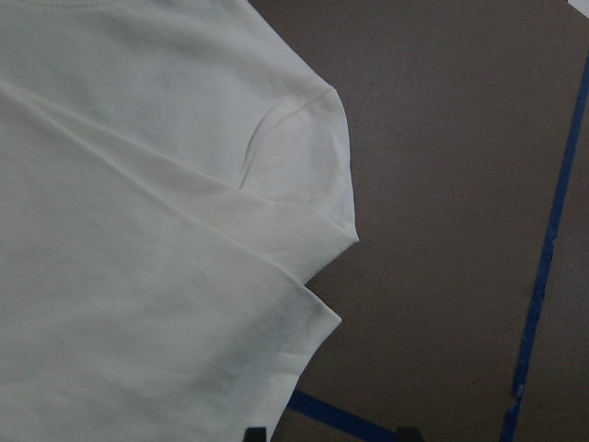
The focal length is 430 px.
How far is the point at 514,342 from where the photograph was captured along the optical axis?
28.7 centimetres

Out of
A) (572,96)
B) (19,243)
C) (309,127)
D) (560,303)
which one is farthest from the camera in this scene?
(572,96)

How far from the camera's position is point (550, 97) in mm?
350

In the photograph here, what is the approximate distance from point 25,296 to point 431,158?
25.0 cm

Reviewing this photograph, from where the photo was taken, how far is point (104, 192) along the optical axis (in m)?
0.215

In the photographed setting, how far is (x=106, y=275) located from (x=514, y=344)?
25.9cm

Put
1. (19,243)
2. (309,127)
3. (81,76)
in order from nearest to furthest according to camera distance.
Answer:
(19,243)
(81,76)
(309,127)

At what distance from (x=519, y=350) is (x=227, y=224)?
0.213m

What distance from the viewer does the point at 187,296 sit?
21.9 centimetres

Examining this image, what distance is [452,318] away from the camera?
27.3 cm

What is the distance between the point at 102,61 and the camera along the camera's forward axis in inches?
8.98

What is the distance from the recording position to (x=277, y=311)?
0.234m

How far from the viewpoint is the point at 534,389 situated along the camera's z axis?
0.284 m

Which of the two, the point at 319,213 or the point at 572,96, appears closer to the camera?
the point at 319,213

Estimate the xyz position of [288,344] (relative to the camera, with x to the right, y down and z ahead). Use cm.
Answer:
(-0.4, 6.8, 23.3)

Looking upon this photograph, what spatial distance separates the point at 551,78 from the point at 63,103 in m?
0.365

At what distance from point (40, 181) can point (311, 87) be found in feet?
0.533

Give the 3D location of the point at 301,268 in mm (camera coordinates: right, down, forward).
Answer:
(3, 28, 244)

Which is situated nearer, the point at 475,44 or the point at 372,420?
the point at 372,420

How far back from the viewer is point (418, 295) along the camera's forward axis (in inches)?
10.54

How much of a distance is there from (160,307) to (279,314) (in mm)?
63

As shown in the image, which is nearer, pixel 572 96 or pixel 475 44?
pixel 475 44

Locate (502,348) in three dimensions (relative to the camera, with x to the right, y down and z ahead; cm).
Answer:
(13.7, 8.5, 28.2)
